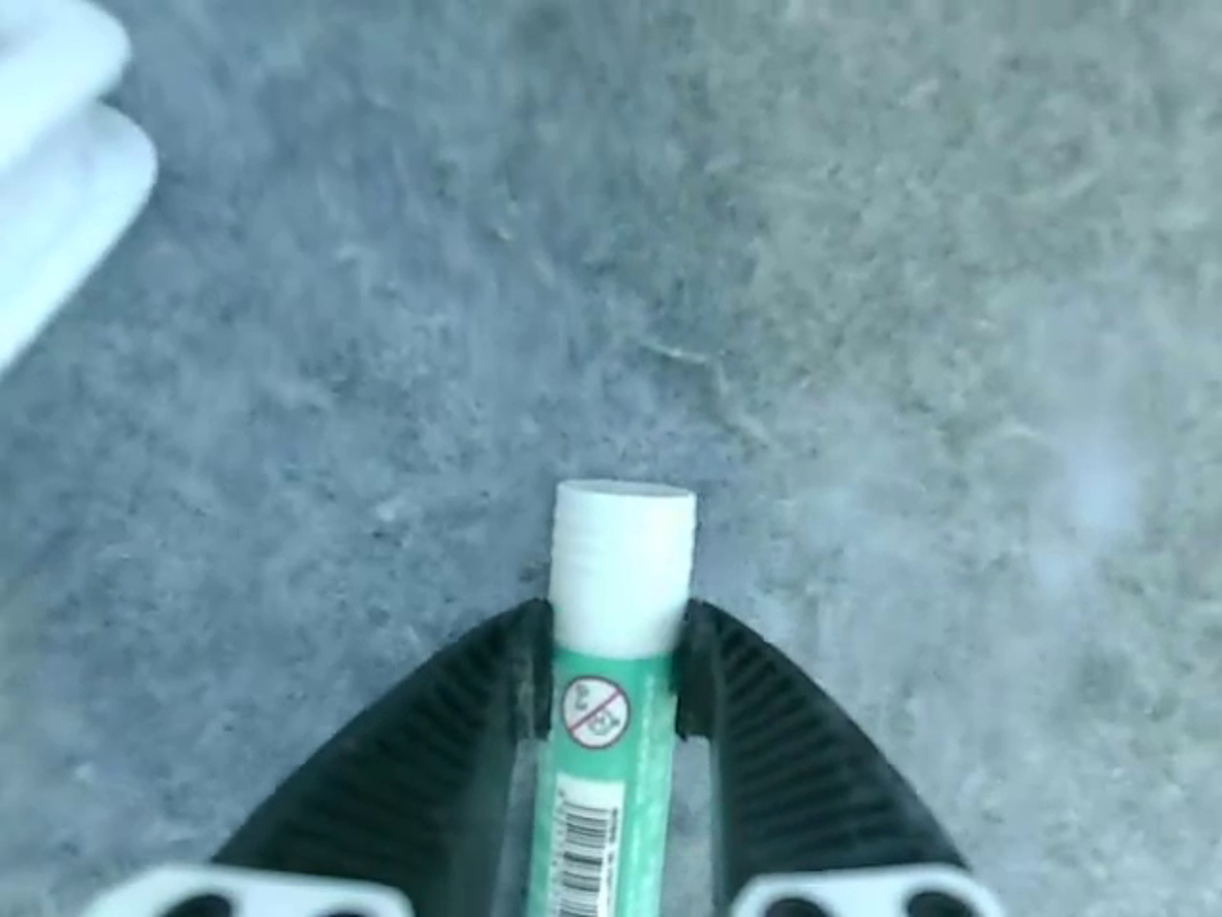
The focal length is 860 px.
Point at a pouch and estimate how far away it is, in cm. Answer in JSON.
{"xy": [56, 134], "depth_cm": 11.4}
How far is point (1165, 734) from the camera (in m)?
0.131
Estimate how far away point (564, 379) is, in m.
0.124
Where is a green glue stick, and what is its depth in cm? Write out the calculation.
Location: (621, 562)
Edges: (552, 697), (674, 706)
Size in pixels = √((674 - 552)² + (706 - 697)²) = 122 px
True size ≈ 1.7 cm
Depth = focal length · true size / size in pixels = 860 · 1.7 / 122 = 12.0 cm
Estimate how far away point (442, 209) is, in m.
0.121
